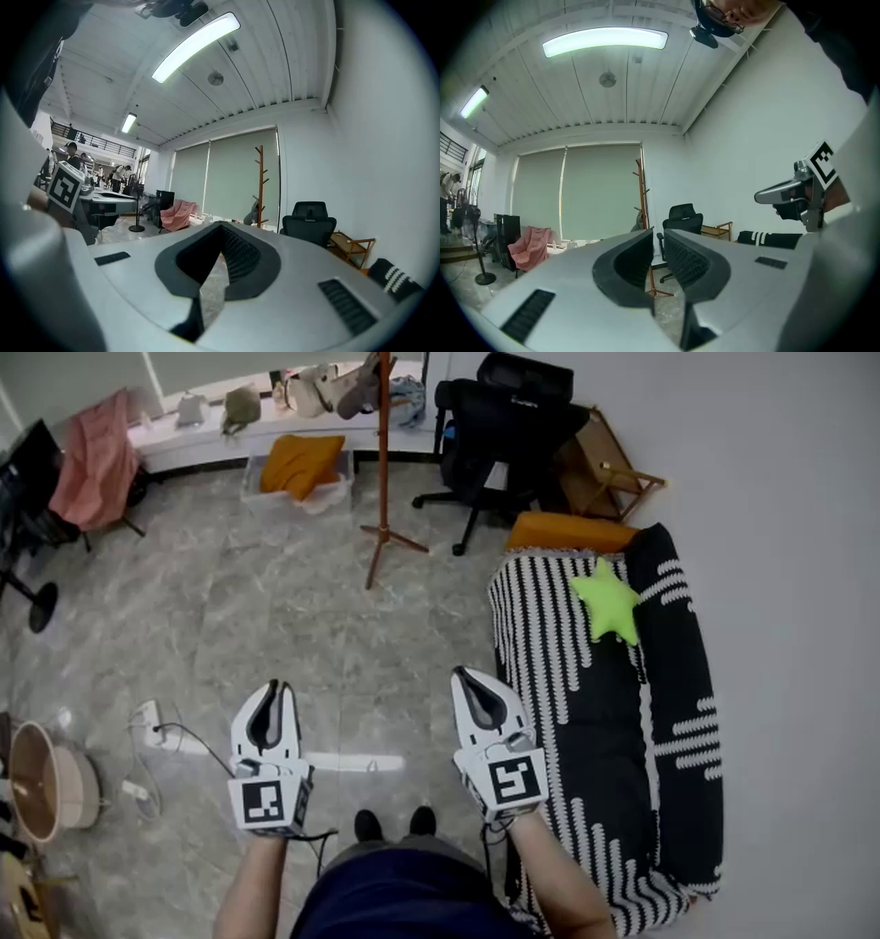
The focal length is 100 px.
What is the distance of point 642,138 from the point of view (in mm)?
2243

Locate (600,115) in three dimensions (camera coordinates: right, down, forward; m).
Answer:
(-1.216, -1.248, 1.761)

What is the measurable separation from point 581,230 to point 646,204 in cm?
141.3

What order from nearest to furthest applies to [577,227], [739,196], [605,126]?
[739,196]
[577,227]
[605,126]

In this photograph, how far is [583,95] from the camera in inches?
49.16

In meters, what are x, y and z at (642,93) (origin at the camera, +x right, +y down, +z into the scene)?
(-0.306, -1.422, 1.495)

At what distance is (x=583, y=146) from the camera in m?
2.005

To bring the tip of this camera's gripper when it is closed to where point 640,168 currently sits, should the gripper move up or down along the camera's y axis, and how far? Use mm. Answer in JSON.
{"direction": "up", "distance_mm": 148}

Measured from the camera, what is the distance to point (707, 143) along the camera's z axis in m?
1.860

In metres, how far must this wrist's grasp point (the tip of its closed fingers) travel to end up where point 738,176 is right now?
1.676

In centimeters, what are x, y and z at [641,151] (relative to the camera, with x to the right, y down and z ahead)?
(-42.9, -59.0, 234.4)

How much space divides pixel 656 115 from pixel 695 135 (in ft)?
3.123

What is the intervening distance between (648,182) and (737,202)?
1.584 m

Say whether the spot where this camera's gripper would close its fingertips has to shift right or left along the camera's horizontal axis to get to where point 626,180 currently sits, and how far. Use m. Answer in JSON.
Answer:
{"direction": "left", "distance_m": 0.707}

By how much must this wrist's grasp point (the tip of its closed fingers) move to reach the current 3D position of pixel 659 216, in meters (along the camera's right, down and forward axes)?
(-0.020, 0.723, 1.786)

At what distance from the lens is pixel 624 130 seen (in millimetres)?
2048

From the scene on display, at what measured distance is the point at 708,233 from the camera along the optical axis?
1.437 metres

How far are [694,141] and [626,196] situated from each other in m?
1.905

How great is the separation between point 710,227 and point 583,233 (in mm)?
2449

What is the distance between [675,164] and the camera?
2251 millimetres

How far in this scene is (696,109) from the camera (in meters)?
1.734

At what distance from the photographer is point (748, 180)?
1.182m

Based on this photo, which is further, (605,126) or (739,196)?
(605,126)

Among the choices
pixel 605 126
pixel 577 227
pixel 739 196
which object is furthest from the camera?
pixel 605 126

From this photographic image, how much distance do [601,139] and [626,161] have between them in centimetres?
74.6

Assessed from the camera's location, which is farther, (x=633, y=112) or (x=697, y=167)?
(x=697, y=167)

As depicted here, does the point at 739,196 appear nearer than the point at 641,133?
Yes
